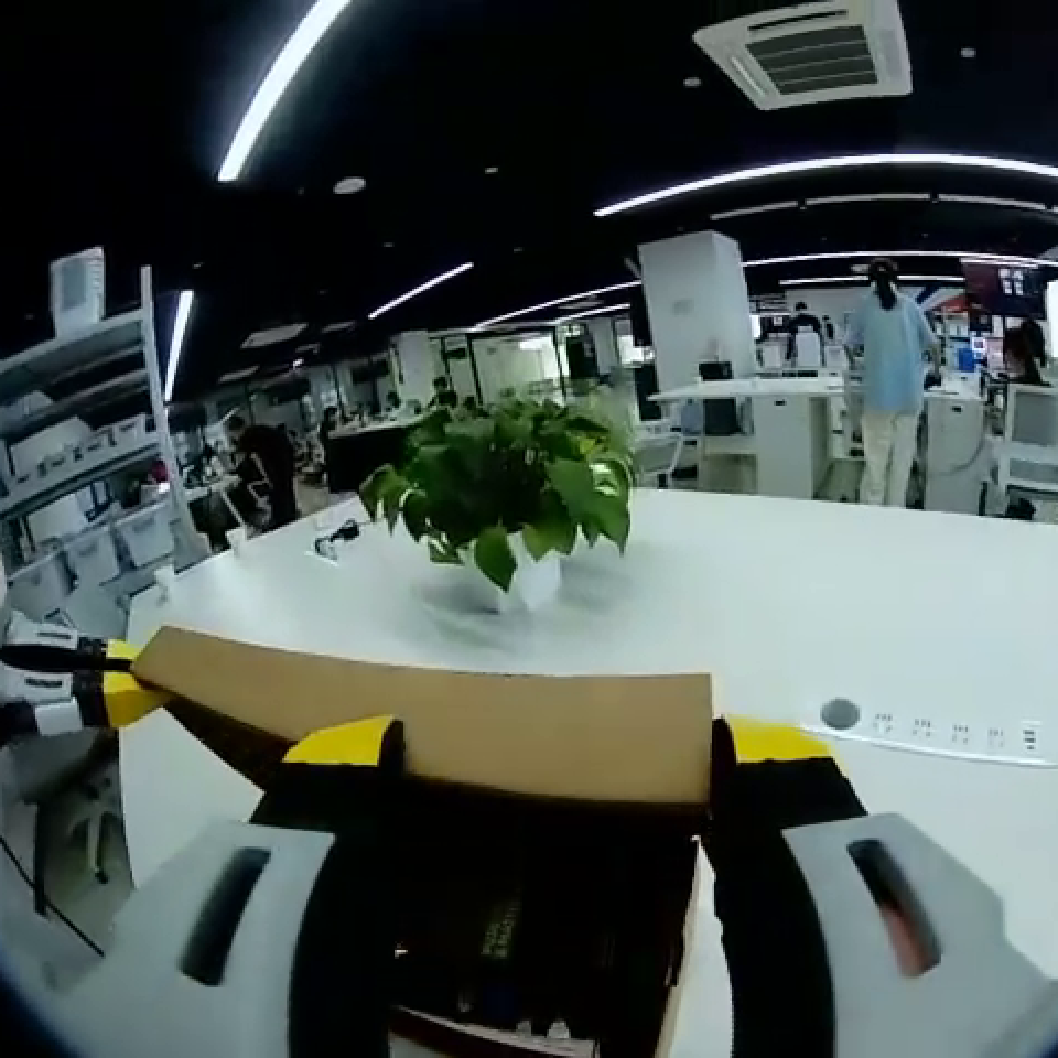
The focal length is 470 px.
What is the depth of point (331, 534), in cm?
114.3
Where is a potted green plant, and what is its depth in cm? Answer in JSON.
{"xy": [501, 483], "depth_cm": 54.1}
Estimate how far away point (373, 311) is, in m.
5.24
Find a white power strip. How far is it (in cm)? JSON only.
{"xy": [889, 726], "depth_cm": 31.1}
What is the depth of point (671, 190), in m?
3.11
